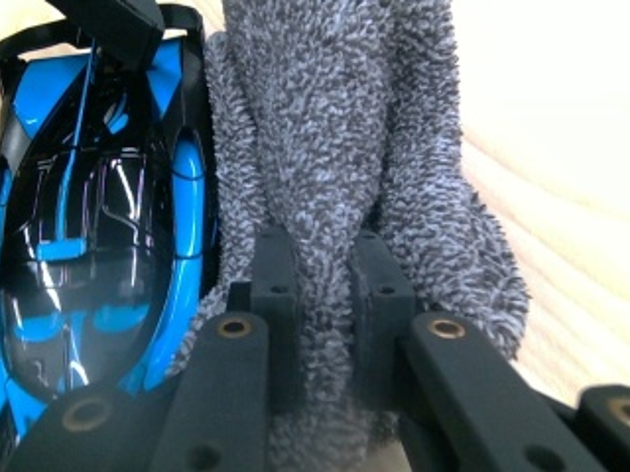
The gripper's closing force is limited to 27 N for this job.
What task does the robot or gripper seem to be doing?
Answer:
Gripping or picking up a cloth
I'd like to know the distance between the spot at pixel x=520, y=170 and the cloth at x=345, y=166. Use centimetres. Leave out the unit.
Answer:
8.3
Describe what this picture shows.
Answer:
Black gripper fingers are around a fuzzy grey cloth on a light wooden surface, with a shiny blue and black object to the left.
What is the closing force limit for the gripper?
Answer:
27 N
